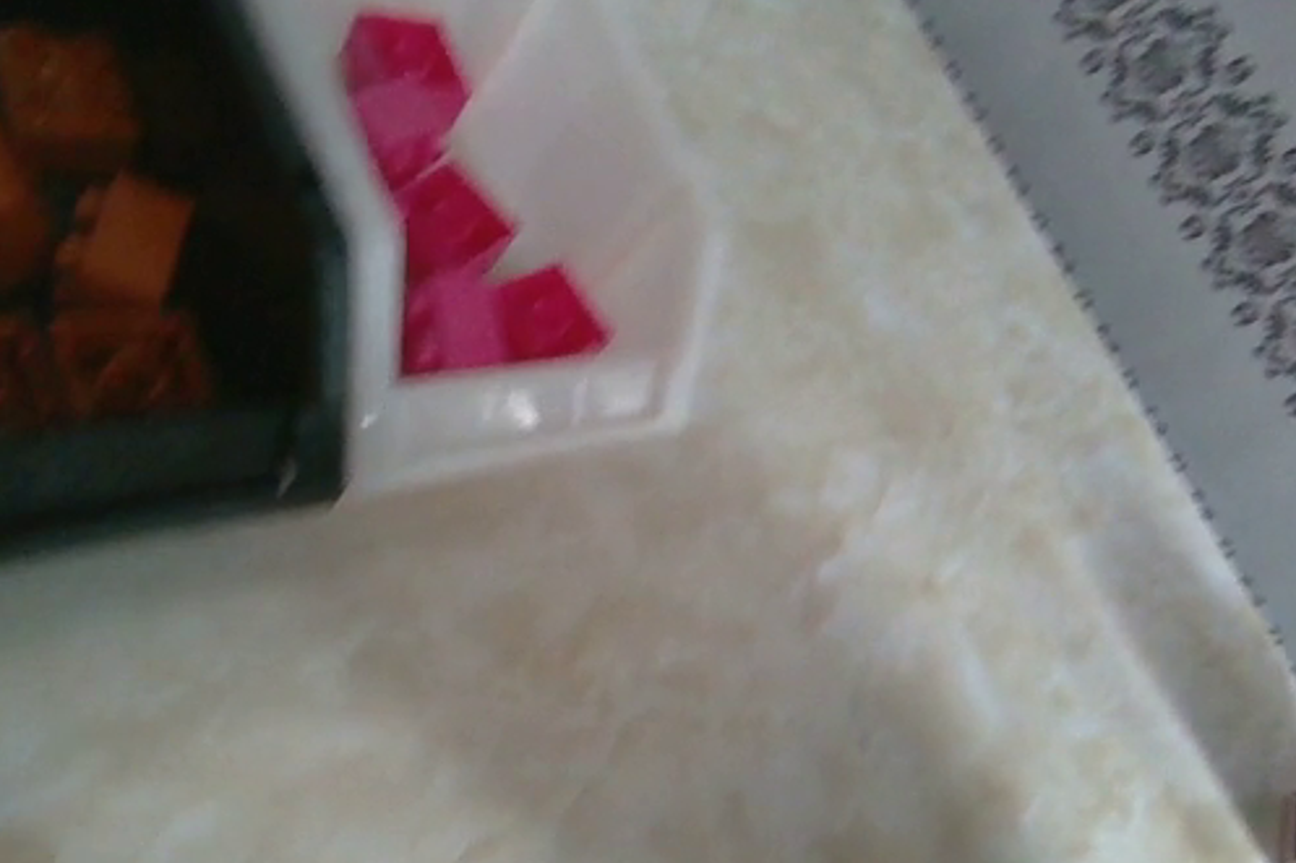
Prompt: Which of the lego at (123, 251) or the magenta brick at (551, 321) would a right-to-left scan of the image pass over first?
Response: the magenta brick

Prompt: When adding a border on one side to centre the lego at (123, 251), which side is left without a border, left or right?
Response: right

